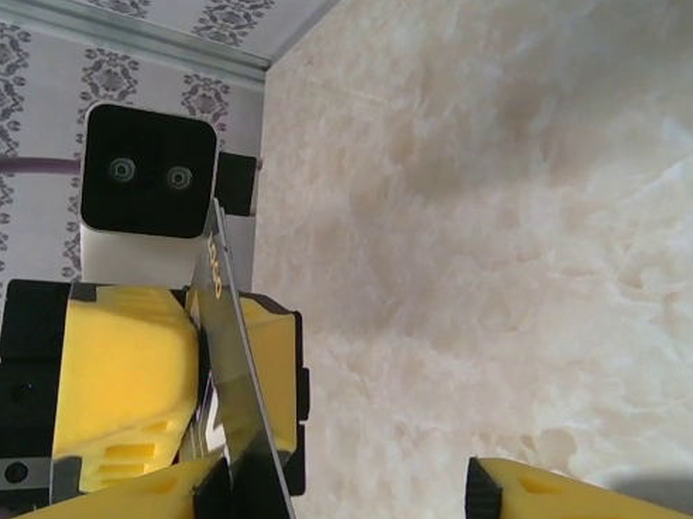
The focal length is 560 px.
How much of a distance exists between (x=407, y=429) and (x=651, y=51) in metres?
0.31

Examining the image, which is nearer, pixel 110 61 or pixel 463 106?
pixel 463 106

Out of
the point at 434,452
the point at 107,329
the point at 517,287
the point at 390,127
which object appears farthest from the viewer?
the point at 390,127

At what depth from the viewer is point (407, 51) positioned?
495 millimetres

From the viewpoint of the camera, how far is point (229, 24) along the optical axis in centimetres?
76.3

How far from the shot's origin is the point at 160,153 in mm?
183

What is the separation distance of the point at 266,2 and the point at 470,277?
1.630 feet

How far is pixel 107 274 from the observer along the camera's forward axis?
187 millimetres

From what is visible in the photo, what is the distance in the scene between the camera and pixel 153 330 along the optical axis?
11.3 cm

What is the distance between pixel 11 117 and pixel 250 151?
31.8 centimetres

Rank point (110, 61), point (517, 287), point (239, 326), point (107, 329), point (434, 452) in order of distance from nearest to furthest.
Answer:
1. point (239, 326)
2. point (107, 329)
3. point (517, 287)
4. point (434, 452)
5. point (110, 61)

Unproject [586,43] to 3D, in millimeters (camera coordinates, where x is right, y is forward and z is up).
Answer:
(141, 328, 128)

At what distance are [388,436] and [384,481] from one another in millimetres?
38

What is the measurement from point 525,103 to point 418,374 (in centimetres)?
21.2

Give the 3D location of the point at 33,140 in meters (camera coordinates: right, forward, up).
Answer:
(-0.403, 0.714, 0.153)

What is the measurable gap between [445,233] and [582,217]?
0.12 metres

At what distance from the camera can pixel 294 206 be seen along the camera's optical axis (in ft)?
2.22

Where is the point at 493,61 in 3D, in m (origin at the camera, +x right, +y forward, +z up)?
(0.104, 0.397, 0.141)

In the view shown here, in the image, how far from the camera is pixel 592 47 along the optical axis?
1.063ft

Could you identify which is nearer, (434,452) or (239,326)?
(239,326)

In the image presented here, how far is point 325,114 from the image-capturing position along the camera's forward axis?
626 mm

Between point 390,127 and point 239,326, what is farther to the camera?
point 390,127

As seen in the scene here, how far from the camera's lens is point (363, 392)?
1.636 feet
